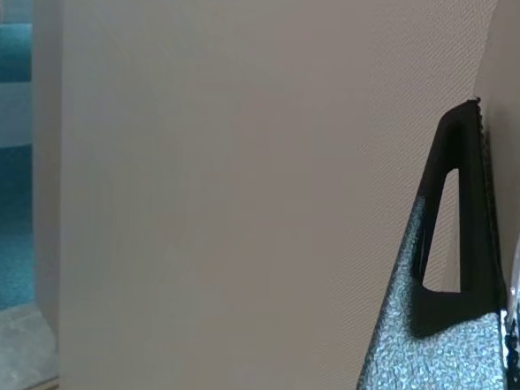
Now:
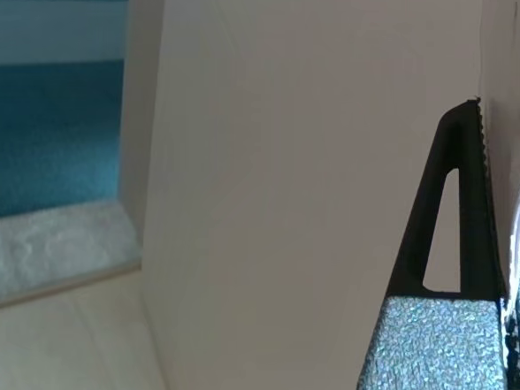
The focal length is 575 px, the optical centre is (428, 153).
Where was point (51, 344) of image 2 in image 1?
out of view
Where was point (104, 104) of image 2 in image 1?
[23, 194]
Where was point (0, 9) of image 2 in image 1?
out of view
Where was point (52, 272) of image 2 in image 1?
out of view
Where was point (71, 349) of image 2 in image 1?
out of view
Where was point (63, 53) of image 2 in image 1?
out of view
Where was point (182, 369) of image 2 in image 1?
out of view
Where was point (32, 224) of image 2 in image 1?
out of view
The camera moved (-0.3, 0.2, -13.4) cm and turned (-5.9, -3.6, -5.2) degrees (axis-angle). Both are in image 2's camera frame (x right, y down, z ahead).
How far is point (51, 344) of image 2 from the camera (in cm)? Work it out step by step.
Match in image 1: out of view, so can't triangulate
Depth by eye: about 105.2 cm
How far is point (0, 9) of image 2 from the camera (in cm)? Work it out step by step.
Match in image 1: out of view, so can't triangulate
Depth by eye: about 187.4 cm
